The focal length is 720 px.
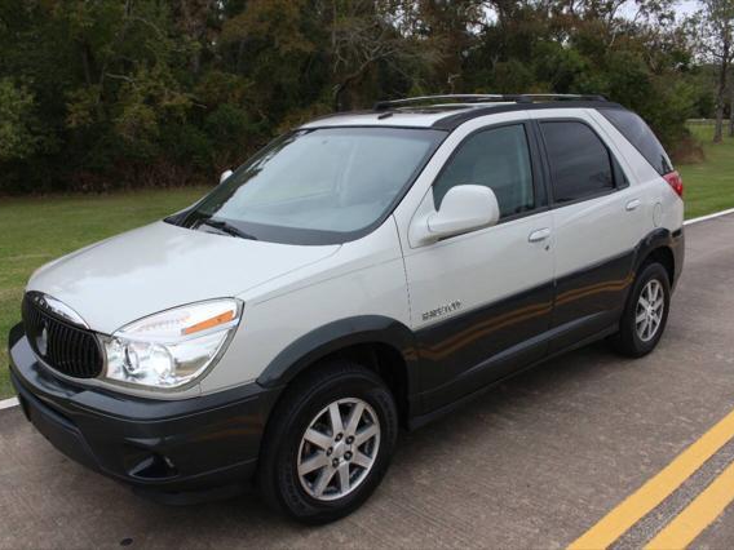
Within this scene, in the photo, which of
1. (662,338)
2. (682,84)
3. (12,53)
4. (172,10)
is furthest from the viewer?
(682,84)

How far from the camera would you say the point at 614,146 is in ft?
16.4

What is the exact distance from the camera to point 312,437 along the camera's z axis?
315cm

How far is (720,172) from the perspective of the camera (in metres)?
23.5

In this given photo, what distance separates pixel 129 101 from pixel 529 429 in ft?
61.5

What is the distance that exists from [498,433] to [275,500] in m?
1.59

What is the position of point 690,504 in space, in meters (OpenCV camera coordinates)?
(1.53, 1.08, 3.41)

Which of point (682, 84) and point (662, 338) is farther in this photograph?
point (682, 84)

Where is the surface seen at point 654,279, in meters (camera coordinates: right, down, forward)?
(2.11, 0.03, 5.30)

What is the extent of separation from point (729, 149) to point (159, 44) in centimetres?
2910

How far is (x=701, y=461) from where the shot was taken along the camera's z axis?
381 centimetres

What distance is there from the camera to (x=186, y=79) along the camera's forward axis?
23299 millimetres

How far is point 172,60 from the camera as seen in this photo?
22885mm

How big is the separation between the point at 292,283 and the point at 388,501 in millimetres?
1232

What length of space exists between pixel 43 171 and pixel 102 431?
813 inches

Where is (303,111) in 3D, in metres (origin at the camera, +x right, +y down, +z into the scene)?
(-2.21, -5.64, 24.69)

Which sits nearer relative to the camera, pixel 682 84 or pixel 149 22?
pixel 149 22

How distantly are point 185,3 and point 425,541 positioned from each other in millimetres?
24525

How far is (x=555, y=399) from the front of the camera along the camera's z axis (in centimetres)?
467

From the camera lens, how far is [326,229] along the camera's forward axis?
3526 mm

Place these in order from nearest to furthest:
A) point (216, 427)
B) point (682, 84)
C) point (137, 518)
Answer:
point (216, 427) < point (137, 518) < point (682, 84)

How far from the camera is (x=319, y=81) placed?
2549 cm

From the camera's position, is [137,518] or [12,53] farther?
[12,53]
